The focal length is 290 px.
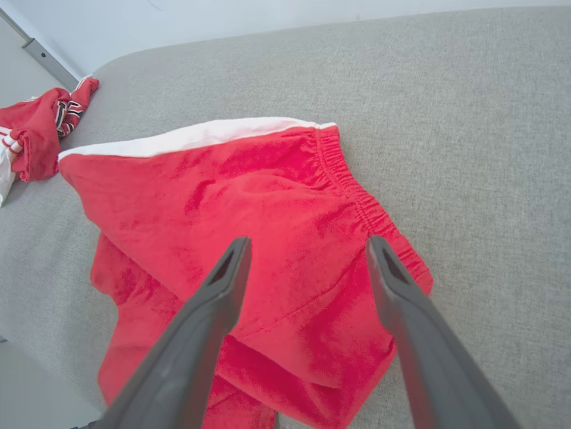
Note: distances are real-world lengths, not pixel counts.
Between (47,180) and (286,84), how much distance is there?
1.057 ft

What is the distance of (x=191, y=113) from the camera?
1.077ft

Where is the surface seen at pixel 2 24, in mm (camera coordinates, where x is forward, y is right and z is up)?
(800, -756, 505)

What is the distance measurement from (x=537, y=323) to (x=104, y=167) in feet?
0.977

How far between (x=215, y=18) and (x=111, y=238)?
57.8 centimetres

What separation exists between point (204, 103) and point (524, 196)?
0.308 m

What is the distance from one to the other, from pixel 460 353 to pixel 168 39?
843mm

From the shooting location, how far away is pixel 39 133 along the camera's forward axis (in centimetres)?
36.8

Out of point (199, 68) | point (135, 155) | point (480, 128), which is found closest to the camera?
point (480, 128)

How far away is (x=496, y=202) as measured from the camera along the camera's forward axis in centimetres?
16.5

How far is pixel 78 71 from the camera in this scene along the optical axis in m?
0.969

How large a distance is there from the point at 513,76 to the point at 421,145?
10.0 cm

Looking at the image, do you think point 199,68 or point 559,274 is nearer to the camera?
point 559,274

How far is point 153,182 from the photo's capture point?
0.735ft

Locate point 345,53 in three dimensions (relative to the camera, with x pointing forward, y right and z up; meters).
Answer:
(0.298, 0.062, 0.168)

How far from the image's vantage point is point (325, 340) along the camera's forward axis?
0.146 meters

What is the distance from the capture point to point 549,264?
14.2 centimetres

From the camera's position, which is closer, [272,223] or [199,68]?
[272,223]

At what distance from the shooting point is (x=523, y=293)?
142mm

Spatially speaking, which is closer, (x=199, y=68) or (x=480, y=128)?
(x=480, y=128)

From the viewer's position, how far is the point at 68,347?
26.6 cm

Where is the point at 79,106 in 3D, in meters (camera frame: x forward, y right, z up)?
(0.445, -0.296, 0.157)

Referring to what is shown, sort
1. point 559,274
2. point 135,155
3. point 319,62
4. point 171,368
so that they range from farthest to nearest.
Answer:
point 319,62 > point 135,155 > point 559,274 > point 171,368
